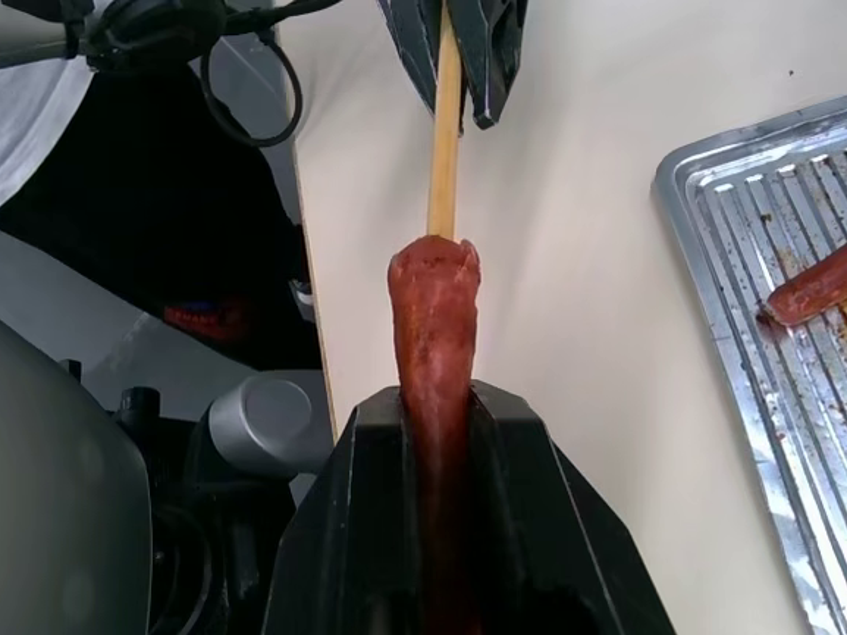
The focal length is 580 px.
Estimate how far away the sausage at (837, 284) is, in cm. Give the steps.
Actual size: about 1.6 cm
Edges: (822, 260), (846, 298)
Size in the image = sqrt((846 - 822)^2 + (298 - 260)^2) = 45 px
Depth = focal length * actual size / size in the image = 580 * 1.6 / 45 = 20.6 cm
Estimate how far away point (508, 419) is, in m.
0.076
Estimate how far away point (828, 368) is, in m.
0.210
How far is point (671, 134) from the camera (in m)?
0.277
